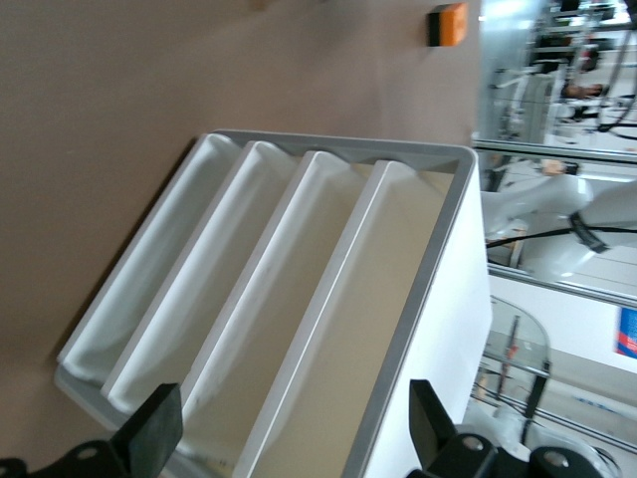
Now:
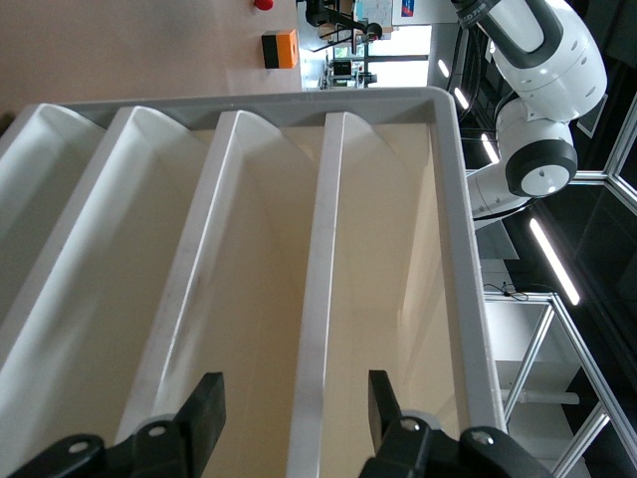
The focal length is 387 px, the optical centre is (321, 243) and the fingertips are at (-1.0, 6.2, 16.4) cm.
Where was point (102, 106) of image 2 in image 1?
[245, 134]
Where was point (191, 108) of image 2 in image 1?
[292, 143]
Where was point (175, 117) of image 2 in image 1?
[283, 147]
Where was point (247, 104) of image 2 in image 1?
[326, 145]
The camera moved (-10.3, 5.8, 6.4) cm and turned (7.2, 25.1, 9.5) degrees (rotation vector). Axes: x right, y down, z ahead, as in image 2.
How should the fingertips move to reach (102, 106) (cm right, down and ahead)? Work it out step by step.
Match in image 1: (245, 134)
Lens distortion: small
With the camera's turn undone = (245, 134) rotated by (-7.2, -25.1, -9.5) degrees = (26, 200)
Parallax in y = 200 - 106 = 94 px
Pixels from centre = 200 - 243 = -43 px
Depth = (focal length · move down - pixels from centre · move ahead) / parallax = (387 · 5.8 - (-43) · 6.4) / 94 = (2244.6 - (-275.2)) / 94 = 2519.8 / 94 = 26.8 cm
Right of the camera ≈ -15.4 cm
Down from the camera ≈ -9.6 cm
Offset = (right, down, depth) - fingertips = (-15.4, -9.6, 26.8) - (-1.0, 6.2, 16.4) = (-14.4, -15.8, 10.4) cm
Between the fingers? no
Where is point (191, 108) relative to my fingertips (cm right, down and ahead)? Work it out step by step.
Match in image 1: (292, 143)
Lens distortion: small
With the camera's turn undone = (292, 143) rotated by (-7.2, -25.1, -9.5) degrees = (92, 205)
Parallax in x = 92 - 191 = -99 px
Pixels from centre = 92 - 321 = -229 px
Depth = (focal length · move right - pixels from centre · move ahead) / parallax = (387 · (-10.3) - (-229) · 6.4) / (-99) = (-3986.1 - (-1465.6)) / (-99) = -2520.5 / (-99) = 25.5 cm
Right of the camera = (x - centre x) · depth / focal length = (191 - 321) · 25.5 / 387 = -8.6 cm
Down from the camera = (y - centre y) · depth / focal length = (108 - 243) · 25.5 / 387 = -8.9 cm
Offset = (right, down, depth) - fingertips = (-8.6, -8.9, 25.5) - (-1.0, 6.2, 16.4) = (-7.6, -15.1, 9.1) cm
Between the fingers? no
